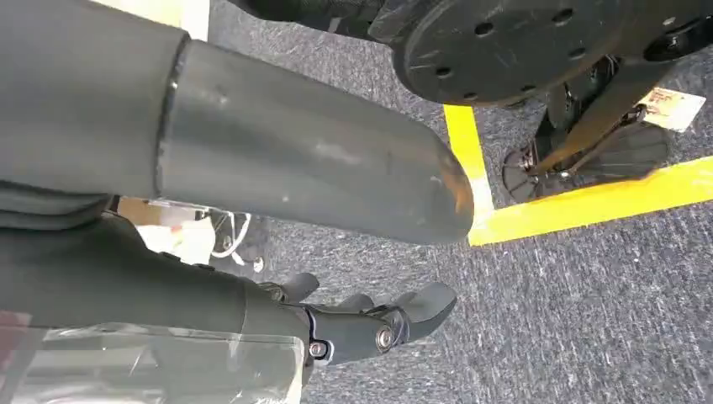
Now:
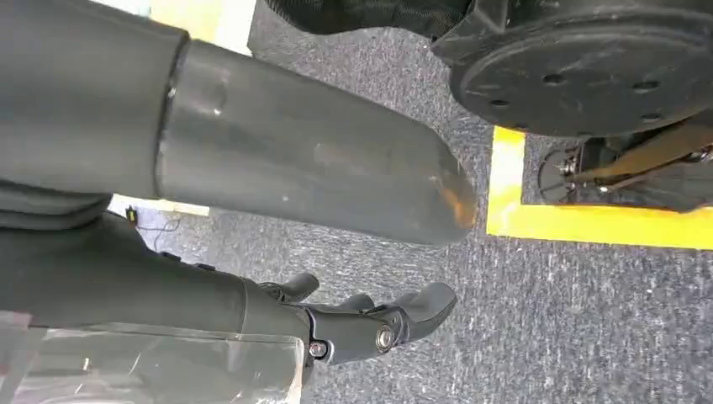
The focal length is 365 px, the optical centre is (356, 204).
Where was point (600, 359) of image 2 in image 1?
[614, 341]
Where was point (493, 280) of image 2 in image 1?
[489, 290]
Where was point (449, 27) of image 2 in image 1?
[379, 7]
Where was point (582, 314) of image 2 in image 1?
[582, 300]
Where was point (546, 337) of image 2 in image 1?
[556, 334]
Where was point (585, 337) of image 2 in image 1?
[593, 323]
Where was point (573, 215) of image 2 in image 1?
[545, 206]
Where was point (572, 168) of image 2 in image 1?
[530, 162]
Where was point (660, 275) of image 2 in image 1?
[641, 243]
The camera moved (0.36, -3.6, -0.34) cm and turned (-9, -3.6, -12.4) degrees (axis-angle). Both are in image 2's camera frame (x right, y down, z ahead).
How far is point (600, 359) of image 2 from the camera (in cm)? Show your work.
Match in image 1: (614, 341)
Lens distortion: small
Corrected for the turn = (614, 341) rotated by (9, 3.6, 12.4) degrees = (604, 336)
Parallax in y = 336 - 359 = -23 px
Pixels from centre = 336 - 204 = 132 px
Depth = (focal length · move down - pixels from centre · move ahead) / parallax = (365 · (-3.6) - 132 · (-0.34)) / (-23) = (-1314 - (-44.88)) / (-23) = -1269.12 / (-23) = 55.2 cm
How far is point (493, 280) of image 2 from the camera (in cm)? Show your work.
Match in image 1: (489, 290)
Lens distortion: small
Corrected for the turn = (489, 290) rotated by (9, 3.6, 12.4) degrees = (495, 261)
Parallax in y = 261 - 280 = -19 px
Pixels from centre = 261 - 204 = 57 px
Depth = (focal length · move down - pixels from centre · move ahead) / parallax = (365 · (-3.6) - 57 · (-0.34)) / (-19) = (-1314 - (-19.38)) / (-19) = -1294.62 / (-19) = 68.1 cm
